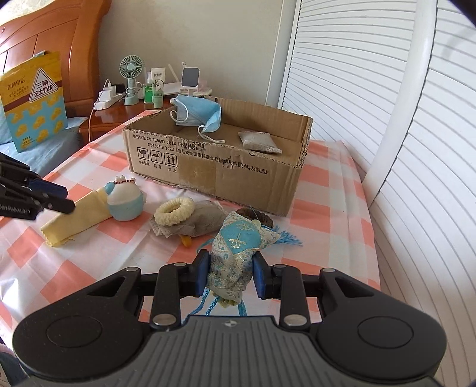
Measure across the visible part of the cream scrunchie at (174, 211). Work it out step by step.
Real span ≈ 4.7 cm
Edge pixels: (155, 221), (193, 201)
Span in the image = √((193 − 155)² + (221 − 201)²) = 43 px
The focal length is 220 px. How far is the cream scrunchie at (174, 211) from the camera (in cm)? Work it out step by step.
Depth = focal length × real span / span in the image = 220 × 4.7 / 43 = 24.0 cm
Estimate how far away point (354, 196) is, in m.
0.342
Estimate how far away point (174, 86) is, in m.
0.865
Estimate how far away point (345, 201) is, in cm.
32.9
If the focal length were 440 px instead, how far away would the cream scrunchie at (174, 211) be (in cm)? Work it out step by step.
Depth = focal length × real span / span in the image = 440 × 4.7 / 43 = 48.1 cm
